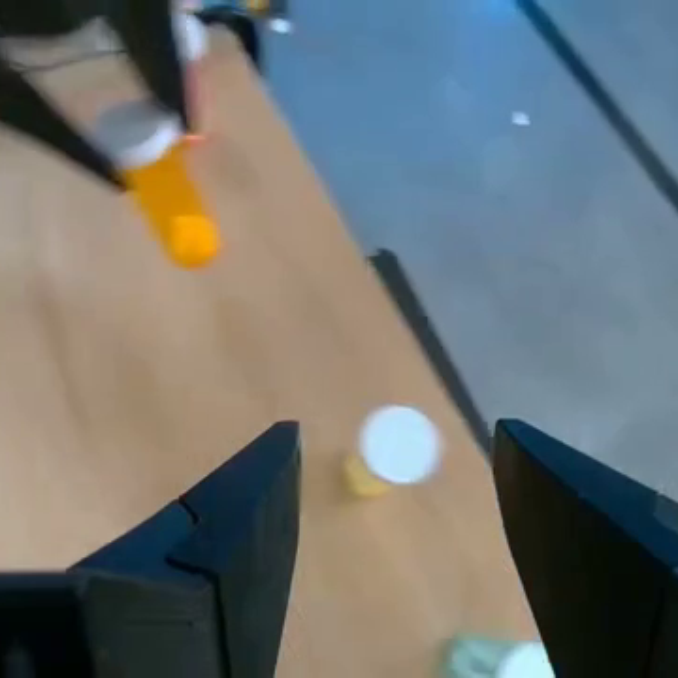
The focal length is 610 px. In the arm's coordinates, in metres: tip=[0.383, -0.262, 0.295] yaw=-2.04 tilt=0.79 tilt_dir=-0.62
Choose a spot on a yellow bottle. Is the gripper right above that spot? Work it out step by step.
Yellow bottle: at (390, 452)
Going straight down, the gripper lands at: (318, 538)
Offset right in the picture ≈ 0.018 m
Offset up in the picture ≈ 0.020 m
Picture right, in the arm's axes = (cos(yaw), sin(yaw)) = (cos(-2.04), sin(-2.04)) = (-0.452, -0.892)
Picture up, in the arm's axes = (-sin(yaw), cos(yaw)) = (0.892, -0.452)
Move = offset right × picture right + offset up × picture up = 0.018 × (-0.452, -0.892) + 0.020 × (0.892, -0.452) = (0.010, -0.025) m
Goal = tip + move = (0.383, -0.262) + (0.010, -0.025) = (0.393, -0.287) m
Distance to move = √(0.010² + (-0.025)²) = 0.027 m
Lined up (within 0.02 m)? 0.027 ≥ 0.02, so no
